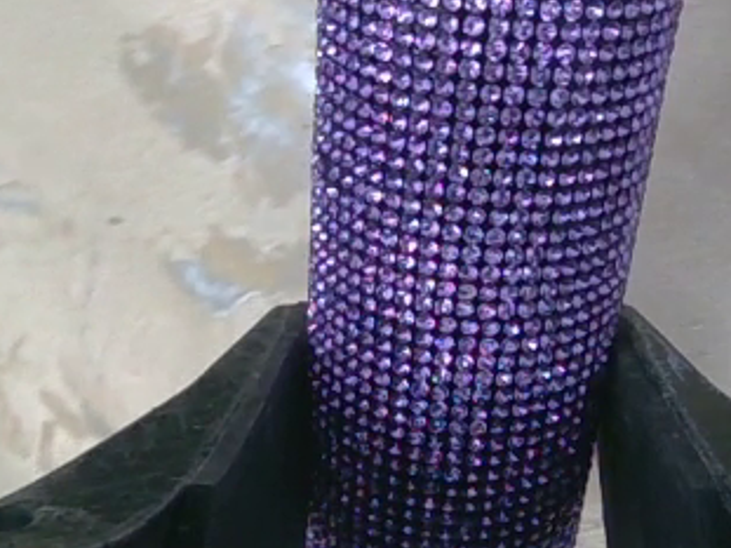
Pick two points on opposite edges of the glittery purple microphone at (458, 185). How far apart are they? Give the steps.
Actual size ≈ 3.7 cm
Opposite edges: (314, 178), (643, 194)
Apparent size = √((643 - 314)² + (194 - 178)²) = 329 px
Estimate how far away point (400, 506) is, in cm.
12.1
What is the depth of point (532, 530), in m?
0.125
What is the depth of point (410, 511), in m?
0.121
